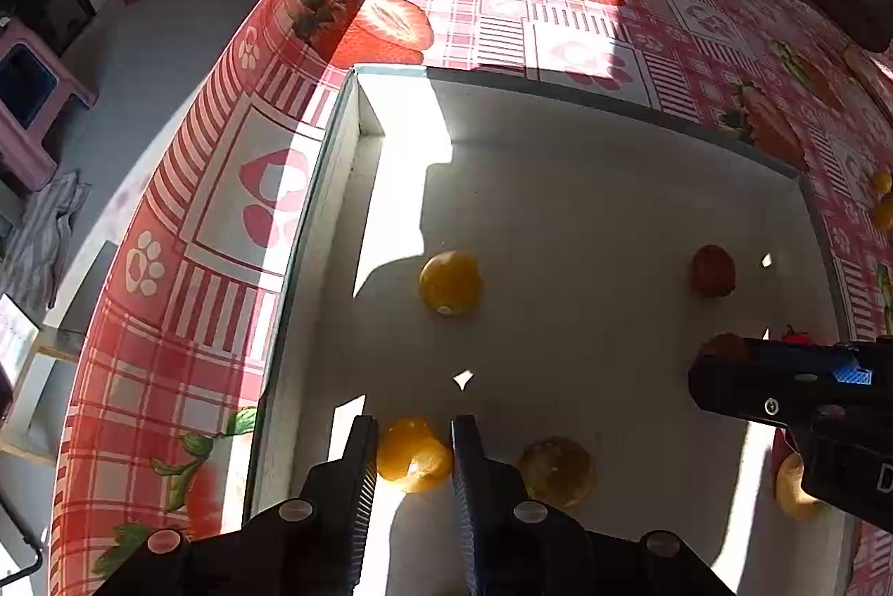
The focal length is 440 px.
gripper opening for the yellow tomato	1.9 centimeters.
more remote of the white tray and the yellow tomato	The white tray.
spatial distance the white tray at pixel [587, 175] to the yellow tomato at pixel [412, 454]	13.0 centimeters.
